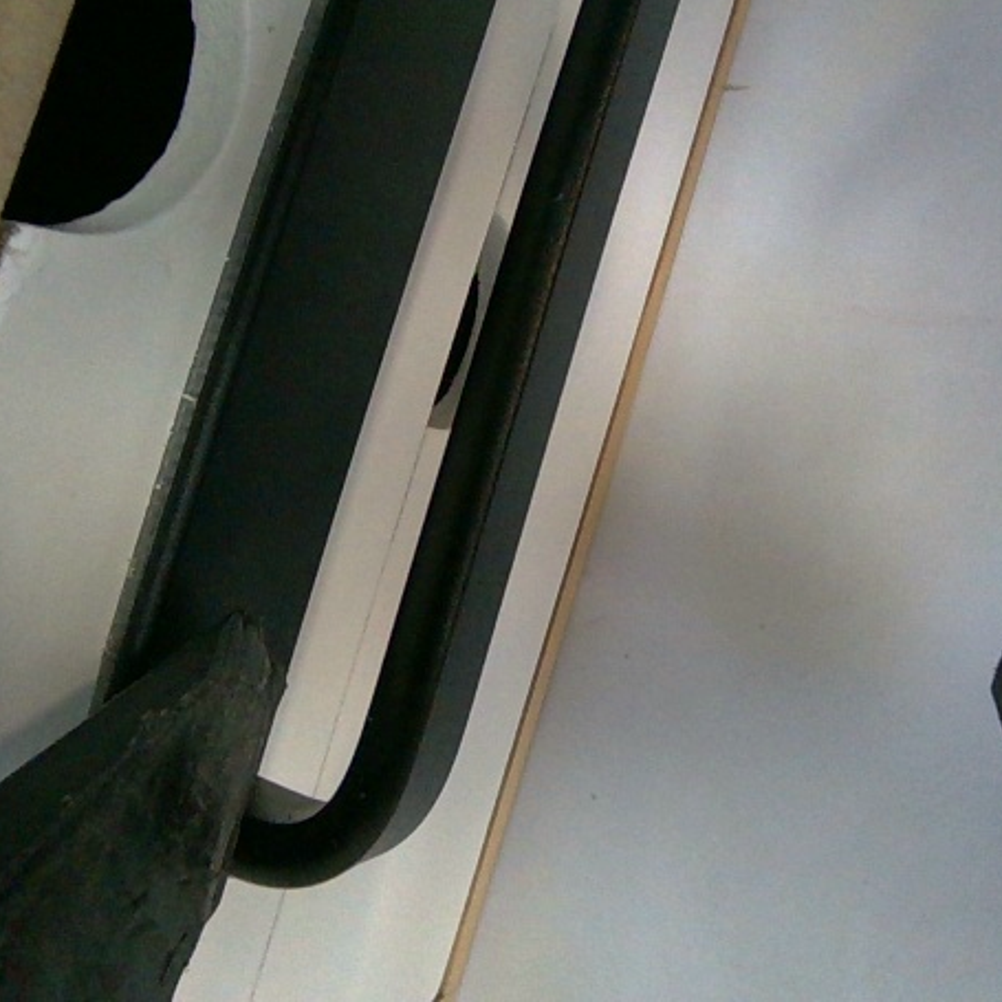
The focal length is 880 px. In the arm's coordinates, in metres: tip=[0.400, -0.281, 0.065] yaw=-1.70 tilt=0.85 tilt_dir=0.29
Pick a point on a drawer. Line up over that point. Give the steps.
Drawer: pixel (34, 474)
Going straight down, the gripper lands at: (801, 679)
Error right in the image ≈ -0.042 m
Error up in the image ≈ 0.012 m
Image right, in the arm's axes = (cos(yaw), sin(yaw)) = (cos(-1.70), sin(-1.70)) = (-0.129, -0.992)
Image up, in the arm's axes = (-sin(yaw), cos(yaw)) = (0.992, -0.129)
Move = error right × image right + error up × image up = -0.042 × (-0.129, -0.992) + 0.012 × (0.992, -0.129) = (0.017, 0.040) m
Goal = tip + move = (0.400, -0.281) + (0.017, 0.040) = (0.417, -0.241) m
Length of the move = √(0.017² + 0.040²) = 0.043 m
Lined up to begin with (within 0.02 m)? 0.043 ≥ 0.02, so no
